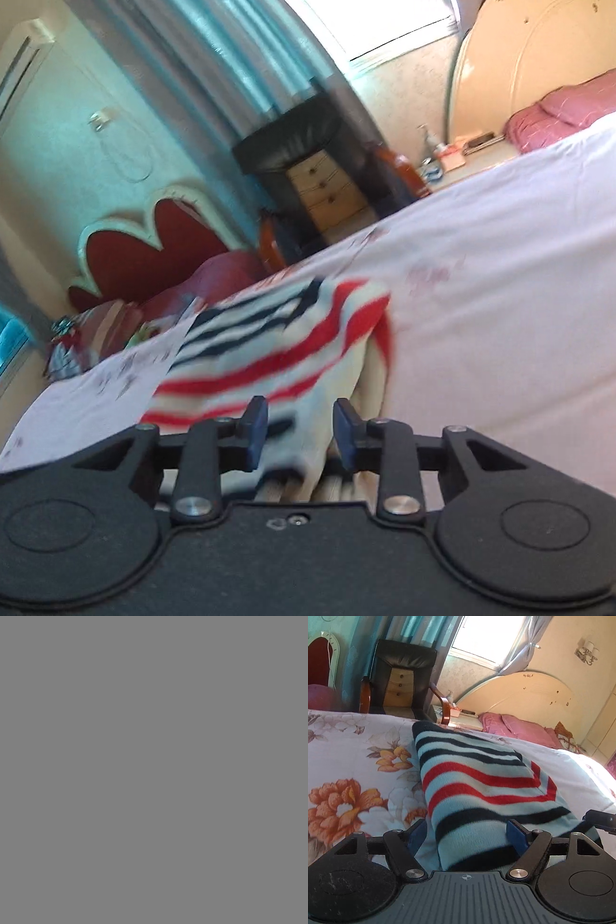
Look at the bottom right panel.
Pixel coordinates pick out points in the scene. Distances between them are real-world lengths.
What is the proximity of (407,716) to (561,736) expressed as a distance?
73.03 inches

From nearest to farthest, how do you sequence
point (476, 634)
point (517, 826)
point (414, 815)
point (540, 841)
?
point (540, 841), point (517, 826), point (414, 815), point (476, 634)

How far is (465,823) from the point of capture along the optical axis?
14.9 cm

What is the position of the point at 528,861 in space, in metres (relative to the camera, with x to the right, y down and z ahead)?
(0.029, 0.040, 0.068)

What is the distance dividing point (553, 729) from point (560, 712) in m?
0.255

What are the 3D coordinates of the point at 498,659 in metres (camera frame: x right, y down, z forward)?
(0.327, -1.020, 1.397)

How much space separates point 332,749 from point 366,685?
33.98 inches

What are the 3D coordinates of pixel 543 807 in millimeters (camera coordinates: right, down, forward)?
(103, 47, 207)

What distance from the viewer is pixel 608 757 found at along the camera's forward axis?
6.772 feet

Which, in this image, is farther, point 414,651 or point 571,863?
point 414,651

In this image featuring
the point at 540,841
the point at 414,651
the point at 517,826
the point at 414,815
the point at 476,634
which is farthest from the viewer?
the point at 476,634

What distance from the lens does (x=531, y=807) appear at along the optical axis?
0.204 m

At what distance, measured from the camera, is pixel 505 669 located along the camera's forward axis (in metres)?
1.400

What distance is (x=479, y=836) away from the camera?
14.1 centimetres

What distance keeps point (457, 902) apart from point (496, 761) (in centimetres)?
24.8

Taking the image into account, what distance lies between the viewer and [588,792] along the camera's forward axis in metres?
0.452

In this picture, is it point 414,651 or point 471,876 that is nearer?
point 471,876

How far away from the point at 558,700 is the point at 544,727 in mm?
394

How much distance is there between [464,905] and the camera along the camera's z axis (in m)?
0.046

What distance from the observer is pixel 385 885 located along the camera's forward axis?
5.0 centimetres

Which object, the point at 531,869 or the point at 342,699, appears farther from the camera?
the point at 342,699

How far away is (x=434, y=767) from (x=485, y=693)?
5.063 feet

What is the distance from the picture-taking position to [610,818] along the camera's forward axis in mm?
198
